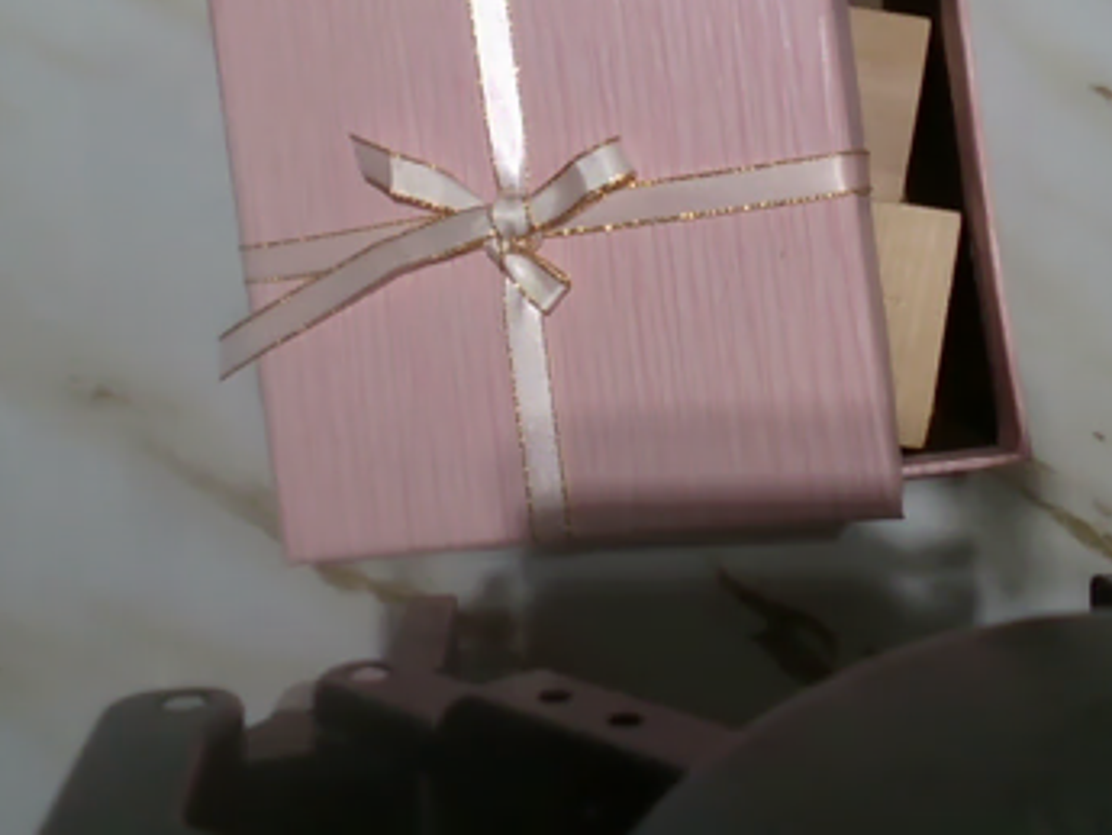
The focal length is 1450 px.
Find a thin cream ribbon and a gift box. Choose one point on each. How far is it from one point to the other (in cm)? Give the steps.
Thin cream ribbon: at (343, 265), depth ≈ 35.1 cm
Gift box: at (565, 340), depth ≈ 33.9 cm
Difference in the image plane ≈ 5.6 cm
Depth difference = 35.1 - 33.9 = 1.2 cm
Straight-line distance = √(difference in the image plane² + depth difference²) = √(5.6² + 1.2²) = 5.7 cm
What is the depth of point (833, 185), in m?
0.32
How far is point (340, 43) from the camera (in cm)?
34.9
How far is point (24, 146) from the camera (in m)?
0.42
